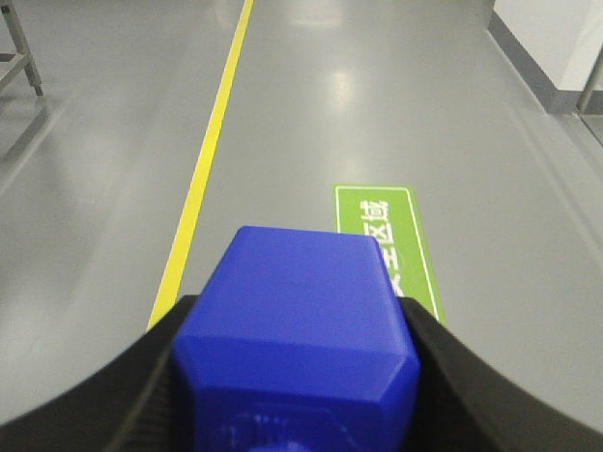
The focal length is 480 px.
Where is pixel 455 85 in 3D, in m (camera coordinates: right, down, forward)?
(0.751, -0.688, 2.328)

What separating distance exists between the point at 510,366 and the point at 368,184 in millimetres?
772

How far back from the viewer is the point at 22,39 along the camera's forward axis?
6.535ft

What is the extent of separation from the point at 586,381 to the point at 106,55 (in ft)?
8.094

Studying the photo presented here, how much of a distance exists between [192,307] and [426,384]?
5.2 centimetres

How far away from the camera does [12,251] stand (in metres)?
1.458

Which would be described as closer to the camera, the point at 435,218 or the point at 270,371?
the point at 270,371

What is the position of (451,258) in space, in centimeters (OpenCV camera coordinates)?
(46.4, 9.9, 148.7)

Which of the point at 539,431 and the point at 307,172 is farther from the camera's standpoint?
the point at 307,172

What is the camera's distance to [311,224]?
1.576m

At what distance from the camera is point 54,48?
8.170ft

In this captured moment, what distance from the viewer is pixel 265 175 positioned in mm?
1761

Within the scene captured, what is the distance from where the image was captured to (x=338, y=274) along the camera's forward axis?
122 millimetres

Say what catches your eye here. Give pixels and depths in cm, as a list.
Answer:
- glossy grey floor [99,189]: 167.7 cm

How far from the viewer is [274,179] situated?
1.749 meters

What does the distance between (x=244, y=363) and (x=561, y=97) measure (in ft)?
7.870

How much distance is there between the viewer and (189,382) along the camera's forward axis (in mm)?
85

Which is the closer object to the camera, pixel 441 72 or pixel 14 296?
pixel 14 296
